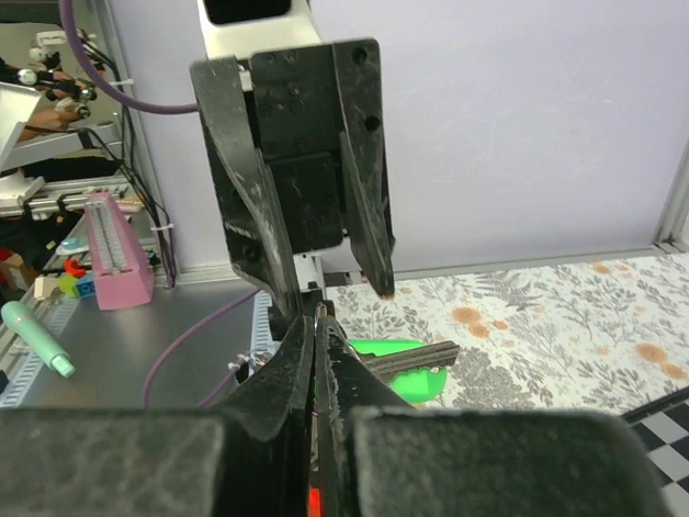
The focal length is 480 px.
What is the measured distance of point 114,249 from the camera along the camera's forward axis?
80.3 centimetres

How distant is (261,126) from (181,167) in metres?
0.658

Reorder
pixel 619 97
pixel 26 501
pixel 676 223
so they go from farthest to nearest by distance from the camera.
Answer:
pixel 676 223, pixel 619 97, pixel 26 501

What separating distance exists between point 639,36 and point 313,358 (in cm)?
94.9

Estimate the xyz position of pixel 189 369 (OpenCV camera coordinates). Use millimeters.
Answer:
(-236, 168, 705)

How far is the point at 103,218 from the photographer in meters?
0.782

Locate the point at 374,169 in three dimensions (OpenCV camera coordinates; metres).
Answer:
(0.013, -0.038, 0.205)

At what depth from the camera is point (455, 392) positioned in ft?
2.150

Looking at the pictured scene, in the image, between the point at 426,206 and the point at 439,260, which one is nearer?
the point at 426,206

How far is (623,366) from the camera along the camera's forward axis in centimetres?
69.0

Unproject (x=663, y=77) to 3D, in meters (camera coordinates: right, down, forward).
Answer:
(0.553, -0.315, 0.853)

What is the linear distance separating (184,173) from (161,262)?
0.203m

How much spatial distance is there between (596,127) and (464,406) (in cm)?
58.7

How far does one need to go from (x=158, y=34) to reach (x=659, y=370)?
88.6 cm

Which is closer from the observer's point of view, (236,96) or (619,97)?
(236,96)

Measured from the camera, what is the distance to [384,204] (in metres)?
0.209

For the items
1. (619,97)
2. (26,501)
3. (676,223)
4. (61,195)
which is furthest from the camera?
(61,195)

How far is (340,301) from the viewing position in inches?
33.05

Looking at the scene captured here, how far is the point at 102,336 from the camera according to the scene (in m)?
0.774

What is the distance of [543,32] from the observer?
2.605ft

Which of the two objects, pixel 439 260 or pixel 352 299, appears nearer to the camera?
pixel 352 299

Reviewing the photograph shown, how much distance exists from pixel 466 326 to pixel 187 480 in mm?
774

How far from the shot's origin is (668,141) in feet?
3.013
